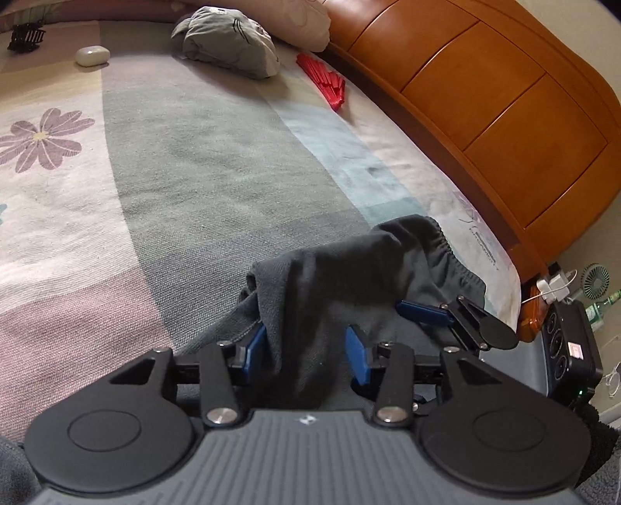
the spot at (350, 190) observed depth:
346 millimeters
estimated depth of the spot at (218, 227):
212 millimeters
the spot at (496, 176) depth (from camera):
601 millimeters
